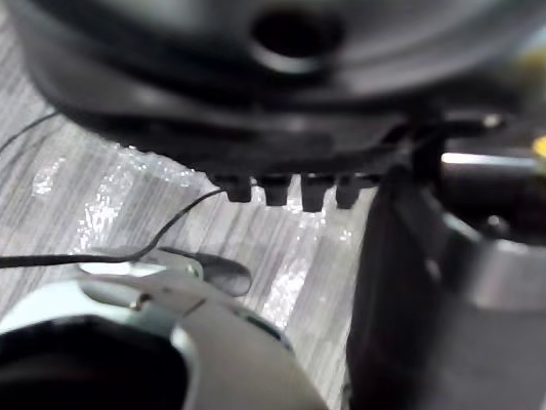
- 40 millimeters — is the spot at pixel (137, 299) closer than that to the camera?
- nope
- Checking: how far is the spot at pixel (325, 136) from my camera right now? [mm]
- roughly 50 millimeters
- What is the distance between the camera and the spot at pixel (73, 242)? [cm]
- roughly 59.8 centimeters
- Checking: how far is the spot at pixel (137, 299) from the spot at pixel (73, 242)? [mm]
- roughly 613 millimeters
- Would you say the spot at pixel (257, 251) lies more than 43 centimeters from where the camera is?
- yep
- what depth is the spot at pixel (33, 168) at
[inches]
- roughly 23.8 inches
